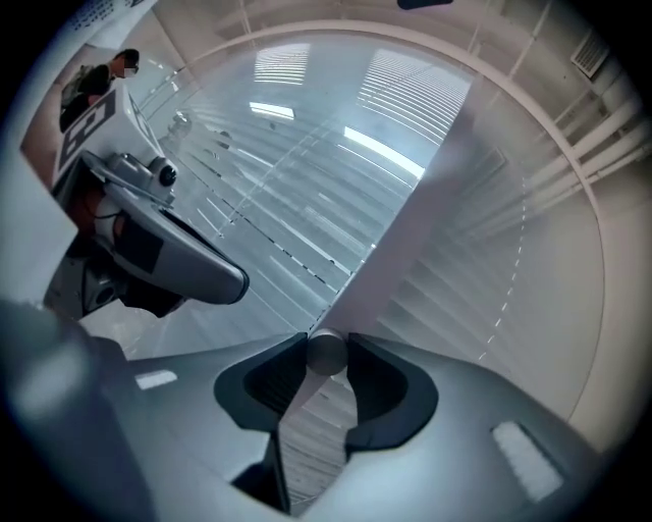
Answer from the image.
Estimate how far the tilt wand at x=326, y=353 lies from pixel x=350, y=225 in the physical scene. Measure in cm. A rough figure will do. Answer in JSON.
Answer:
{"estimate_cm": 12}
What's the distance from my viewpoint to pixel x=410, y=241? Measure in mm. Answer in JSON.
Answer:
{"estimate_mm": 119}
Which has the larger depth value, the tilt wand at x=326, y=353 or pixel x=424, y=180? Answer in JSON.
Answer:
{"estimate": "pixel x=424, y=180"}
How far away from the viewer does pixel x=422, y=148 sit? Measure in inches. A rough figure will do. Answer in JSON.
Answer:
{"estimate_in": 7}
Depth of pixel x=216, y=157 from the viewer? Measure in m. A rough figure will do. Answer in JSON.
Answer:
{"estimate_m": 0.20}
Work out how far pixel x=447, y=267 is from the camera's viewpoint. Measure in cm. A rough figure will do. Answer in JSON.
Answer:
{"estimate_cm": 14}
